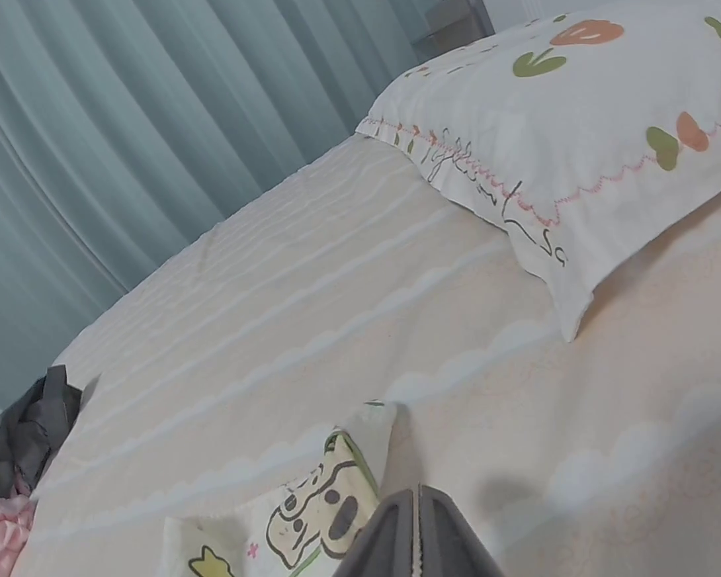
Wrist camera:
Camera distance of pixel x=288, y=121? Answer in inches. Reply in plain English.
The z-distance from the camera to pixel x=288, y=121 is 45.9 inches.
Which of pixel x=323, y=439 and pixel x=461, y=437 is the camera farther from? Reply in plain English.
Comparing how far pixel x=323, y=439 and pixel x=461, y=437 are from the camera, the farther is pixel x=323, y=439.
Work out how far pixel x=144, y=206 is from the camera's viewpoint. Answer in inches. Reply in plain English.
The distance from the camera to pixel x=144, y=206 is 48.5 inches.
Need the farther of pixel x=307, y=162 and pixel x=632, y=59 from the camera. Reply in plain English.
Given pixel x=307, y=162 and pixel x=632, y=59, the farther one from the lens is pixel x=307, y=162.
